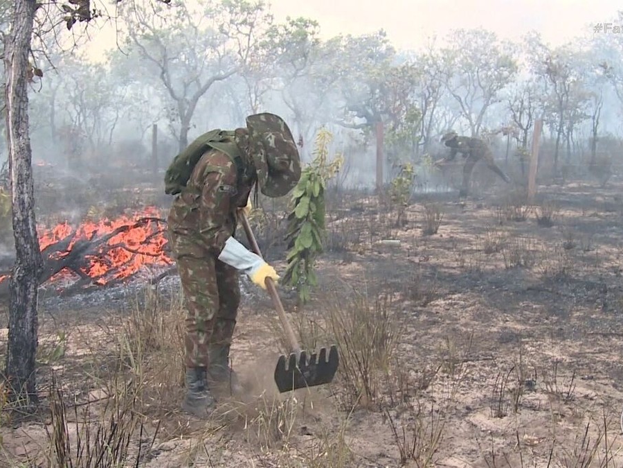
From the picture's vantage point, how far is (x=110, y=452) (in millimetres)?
2372

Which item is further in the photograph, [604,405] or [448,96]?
[448,96]

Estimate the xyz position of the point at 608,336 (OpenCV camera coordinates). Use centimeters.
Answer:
(231, 80, 483)

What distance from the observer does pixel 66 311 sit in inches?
217

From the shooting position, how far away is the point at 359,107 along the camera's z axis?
82.1 ft

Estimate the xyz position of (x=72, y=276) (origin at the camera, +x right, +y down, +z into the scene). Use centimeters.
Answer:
(-254, 46, 662)

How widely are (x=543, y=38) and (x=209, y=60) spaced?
22541 mm

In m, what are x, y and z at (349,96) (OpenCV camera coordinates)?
(1.56, -5.71, 25.78)

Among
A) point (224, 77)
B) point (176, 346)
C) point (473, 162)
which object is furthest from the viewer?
point (224, 77)

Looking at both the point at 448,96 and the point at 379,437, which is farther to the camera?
the point at 448,96

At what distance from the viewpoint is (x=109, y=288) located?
6140mm

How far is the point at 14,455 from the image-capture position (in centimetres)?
273

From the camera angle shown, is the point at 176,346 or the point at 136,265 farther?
the point at 136,265

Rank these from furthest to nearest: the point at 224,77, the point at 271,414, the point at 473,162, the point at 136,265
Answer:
1. the point at 224,77
2. the point at 473,162
3. the point at 136,265
4. the point at 271,414

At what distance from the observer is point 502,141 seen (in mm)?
32341

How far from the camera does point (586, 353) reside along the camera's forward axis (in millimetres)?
4435

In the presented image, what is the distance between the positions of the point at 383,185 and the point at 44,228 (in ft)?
25.4

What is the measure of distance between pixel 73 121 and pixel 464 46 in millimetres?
19213

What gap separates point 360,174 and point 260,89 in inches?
415

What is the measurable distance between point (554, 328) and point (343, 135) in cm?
2536

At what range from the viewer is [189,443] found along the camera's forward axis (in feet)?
10.1

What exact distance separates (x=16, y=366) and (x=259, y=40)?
1916 cm

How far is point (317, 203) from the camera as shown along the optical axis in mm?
5531
